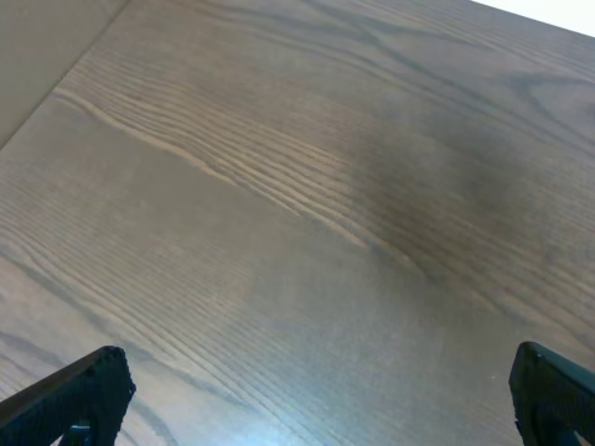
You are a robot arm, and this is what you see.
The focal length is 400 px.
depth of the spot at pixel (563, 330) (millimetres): 354
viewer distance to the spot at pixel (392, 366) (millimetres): 362
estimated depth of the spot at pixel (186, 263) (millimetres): 421
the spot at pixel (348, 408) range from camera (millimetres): 355
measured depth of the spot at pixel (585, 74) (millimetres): 440
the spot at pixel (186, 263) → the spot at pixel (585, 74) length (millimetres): 488
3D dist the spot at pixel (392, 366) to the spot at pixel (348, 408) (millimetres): 54
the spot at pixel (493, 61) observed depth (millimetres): 460
